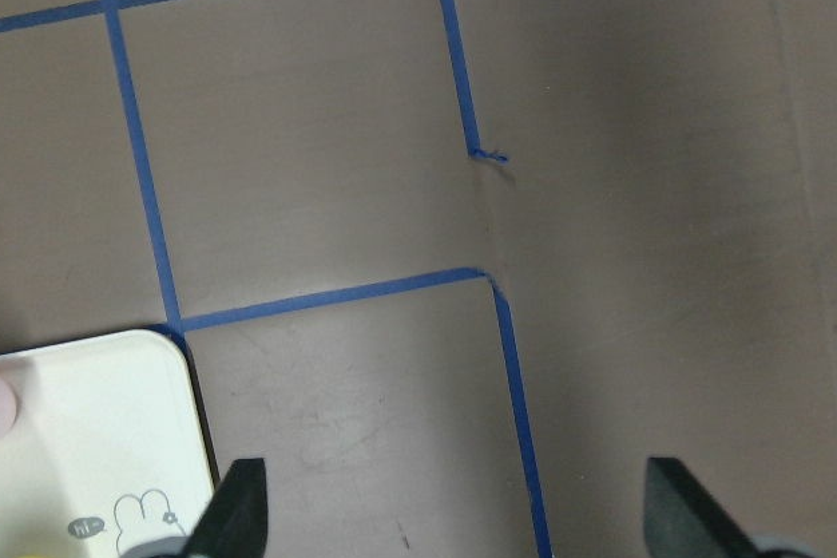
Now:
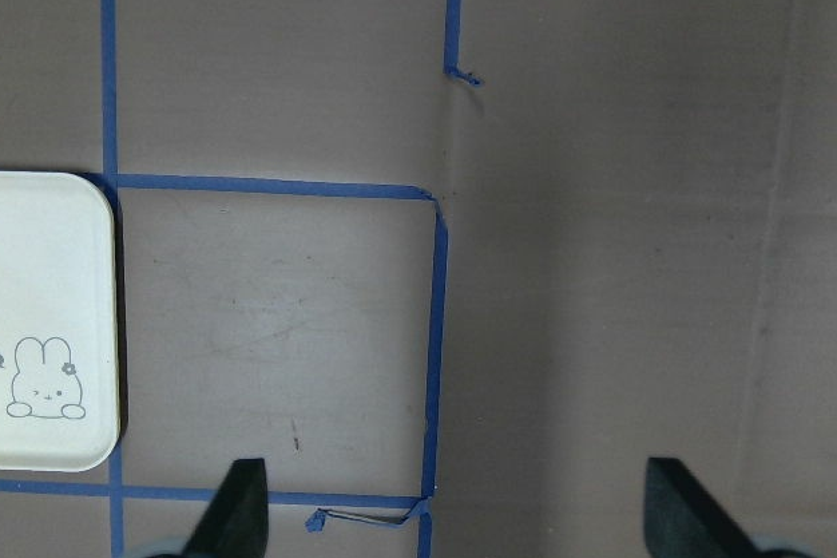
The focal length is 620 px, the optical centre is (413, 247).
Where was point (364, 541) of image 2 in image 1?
out of view
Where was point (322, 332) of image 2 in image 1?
[408, 427]
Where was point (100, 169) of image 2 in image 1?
[164, 318]
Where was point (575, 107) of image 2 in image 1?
[601, 158]
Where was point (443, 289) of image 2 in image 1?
[515, 359]
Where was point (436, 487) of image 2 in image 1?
[554, 557]
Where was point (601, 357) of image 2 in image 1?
[684, 390]
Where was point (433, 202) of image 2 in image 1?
[487, 277]
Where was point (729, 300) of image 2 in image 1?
[794, 306]
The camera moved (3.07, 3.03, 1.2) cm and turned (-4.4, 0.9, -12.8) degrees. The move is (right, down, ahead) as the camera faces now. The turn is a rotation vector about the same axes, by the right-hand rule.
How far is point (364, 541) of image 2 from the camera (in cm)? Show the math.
In image 1: out of view, so can't triangulate
Depth ≈ 48.3 cm
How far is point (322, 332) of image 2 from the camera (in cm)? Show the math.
In image 1: (408, 427)
Lens distortion: small
With the camera's turn undone = (408, 427) rotated by (4.4, -0.9, 12.8) degrees = (365, 370)
Parallax in x = 365 − 322 = 43 px
Pixels from centre = 365 − 413 = -48 px
Depth = (focal length × move right − pixels from centre × move ahead) ÷ parallax = (620 × 3.07 − (-48) × 1.2) ÷ 43 = (1903.4 − (-57.6)) ÷ 43 = 1961 ÷ 43 = 45.6 cm
